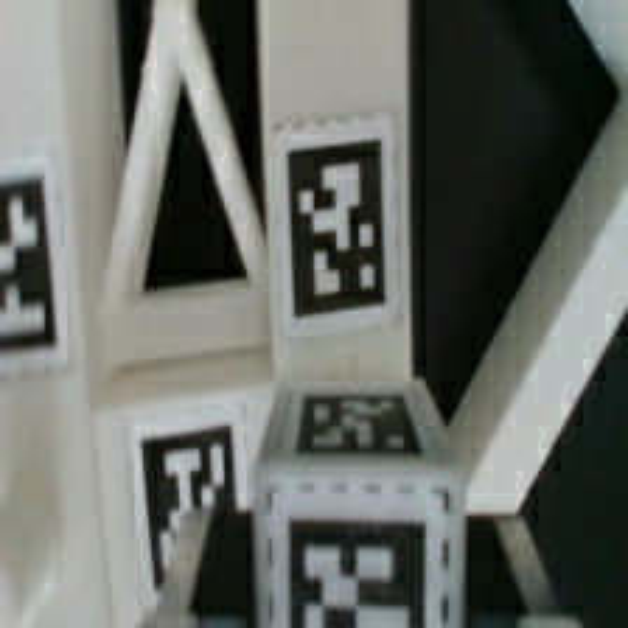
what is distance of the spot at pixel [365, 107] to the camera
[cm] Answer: 10.1 centimetres
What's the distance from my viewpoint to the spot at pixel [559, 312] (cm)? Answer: 16.9 centimetres
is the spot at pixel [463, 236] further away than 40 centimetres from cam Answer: no
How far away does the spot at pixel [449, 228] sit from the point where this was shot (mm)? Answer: 192 millimetres
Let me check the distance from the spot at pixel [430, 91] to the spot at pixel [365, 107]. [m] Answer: 0.094 metres
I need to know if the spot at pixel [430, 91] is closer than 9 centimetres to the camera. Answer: no
